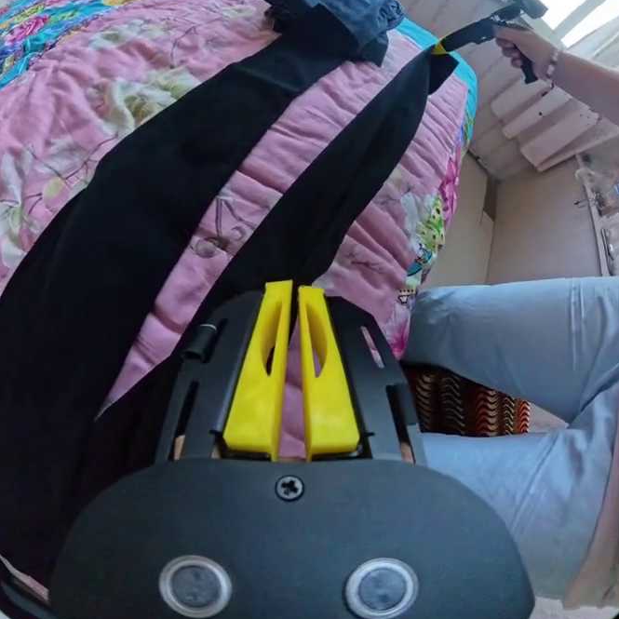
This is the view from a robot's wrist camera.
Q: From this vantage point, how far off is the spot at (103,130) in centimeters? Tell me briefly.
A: 26.6 centimeters from the camera.
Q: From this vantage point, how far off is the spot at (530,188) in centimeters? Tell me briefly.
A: 133.0 centimeters from the camera.
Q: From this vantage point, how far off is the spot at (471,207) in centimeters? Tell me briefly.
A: 148.7 centimeters from the camera.
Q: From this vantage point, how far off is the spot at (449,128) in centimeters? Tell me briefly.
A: 50.2 centimeters from the camera.
